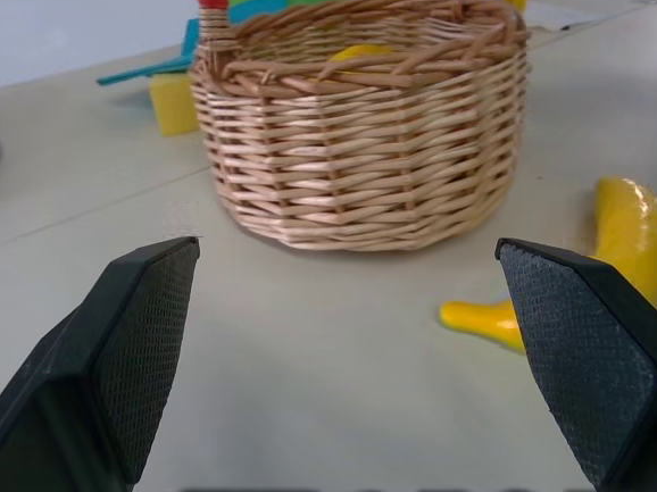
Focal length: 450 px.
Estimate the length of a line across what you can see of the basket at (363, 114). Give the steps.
Physical size ≈ 18.6 cm
Edge pixels: (192, 84), (519, 143)
Size in the image = √((519 − 192)² + (143 − 84)²) = 332 px
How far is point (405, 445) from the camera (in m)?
0.159
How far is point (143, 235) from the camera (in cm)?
28.9
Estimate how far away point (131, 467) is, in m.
0.068
